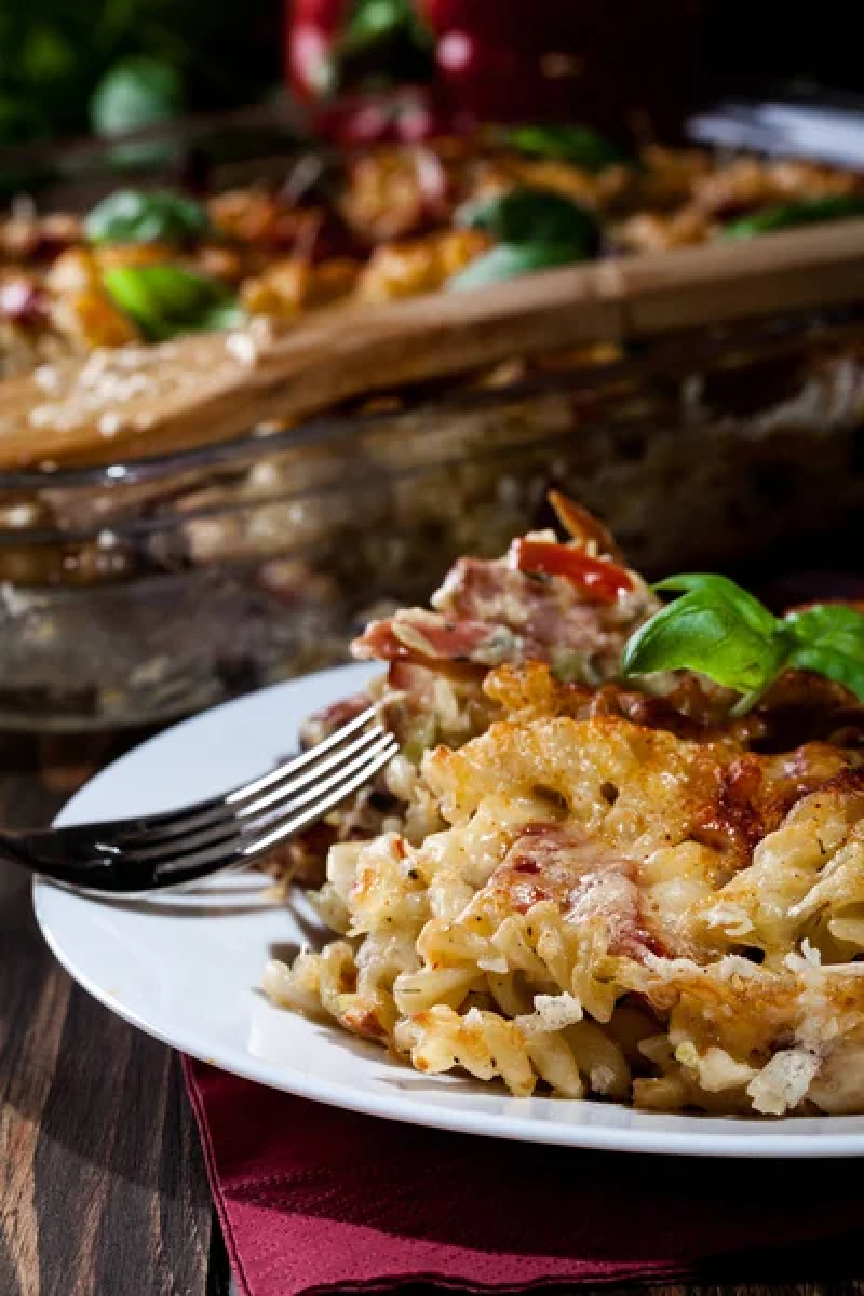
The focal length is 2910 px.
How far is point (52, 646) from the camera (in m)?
0.74
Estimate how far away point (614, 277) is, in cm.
79.5
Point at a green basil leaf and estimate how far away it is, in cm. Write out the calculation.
Position in the image: (705, 644)
Endpoints: (631, 636), (780, 657)
Size in pixels = √((780 - 631)² + (657 - 636)²) = 150 px
Physical size ≈ 2.8 cm
Depth = focal length × physical size / size in pixels = 2910 × 2.8 / 150 = 54.3 cm
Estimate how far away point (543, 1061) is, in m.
0.50
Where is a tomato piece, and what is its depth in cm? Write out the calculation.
Position in the image: (573, 569)
Endpoints: (513, 547), (631, 588)
Size in pixels = √((631 - 513)² + (588 - 547)²) = 125 px
Physical size ≈ 2.6 cm
Depth = focal length × physical size / size in pixels = 2910 × 2.6 / 125 = 60.5 cm
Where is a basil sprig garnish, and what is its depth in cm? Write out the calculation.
Position in the image: (525, 234)
Endpoints: (450, 281), (595, 221)
Size in pixels = √((595 - 450)² + (281 - 221)²) = 157 px
Physical size ≈ 5.0 cm
Depth = focal length × physical size / size in pixels = 2910 × 5.0 / 157 = 92.7 cm
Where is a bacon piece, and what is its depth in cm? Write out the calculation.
Position in the image: (575, 884)
Endpoints: (510, 847), (659, 947)
Size in pixels = √((659 - 510)² + (947 - 847)²) = 179 px
Physical size ≈ 3.1 cm
Depth = focal length × physical size / size in pixels = 2910 × 3.1 / 179 = 50.4 cm
